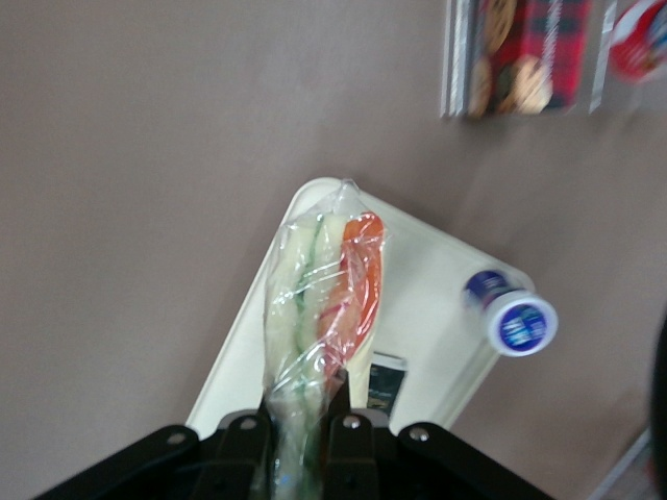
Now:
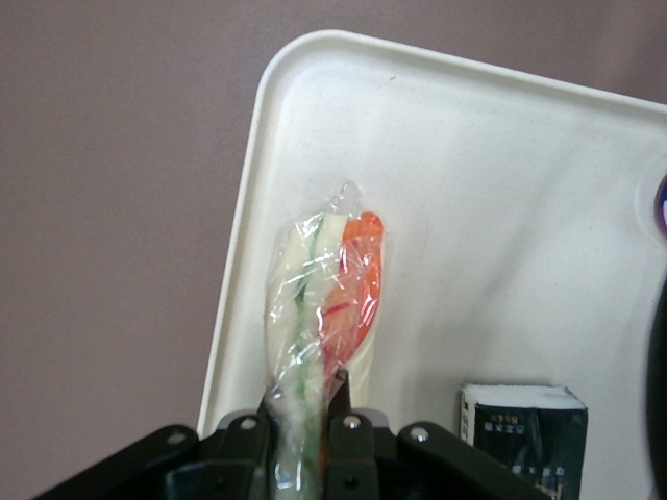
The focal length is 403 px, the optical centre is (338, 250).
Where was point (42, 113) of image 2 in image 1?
[179, 172]
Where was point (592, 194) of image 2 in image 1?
[437, 276]
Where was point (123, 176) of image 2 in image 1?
[213, 213]
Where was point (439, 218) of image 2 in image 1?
hidden
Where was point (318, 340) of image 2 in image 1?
moved
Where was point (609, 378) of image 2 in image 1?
[425, 360]
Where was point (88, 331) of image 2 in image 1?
[175, 284]
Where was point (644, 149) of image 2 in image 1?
[464, 262]
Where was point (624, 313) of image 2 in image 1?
[439, 332]
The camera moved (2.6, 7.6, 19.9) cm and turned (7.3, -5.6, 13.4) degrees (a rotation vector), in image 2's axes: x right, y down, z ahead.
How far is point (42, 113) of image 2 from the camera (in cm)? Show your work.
Same point in image 1: (179, 172)
Lens distortion: small
Without the rotation = (179, 172) rotated by (-7.3, 5.6, -13.4) degrees = (217, 258)
Parallax in x = 217 − 42 = 175 px
Pixels from centre = 217 − 338 = -121 px
Depth = (focal length × move right − pixels from centre × move ahead) / parallax = (403 × 2.6 − (-121) × 19.9) / 175 = (1047.8 − (-2407.9)) / 175 = 3455.7 / 175 = 19.7 cm
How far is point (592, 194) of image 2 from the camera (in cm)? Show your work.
Same point in image 1: (437, 276)
Lens distortion: small
Without the rotation = (437, 276) rotated by (-7.3, 5.6, -13.4) degrees = (491, 300)
Parallax in y = 300 − 194 = 106 px
Pixels from centre = 300 − 250 = 50 px
Depth = (focal length × move down − pixels from centre × move ahead) / parallax = (403 × 7.6 − 50 × 19.9) / 106 = (3062.8 − 995) / 106 = 2067.8 / 106 = 19.5 cm
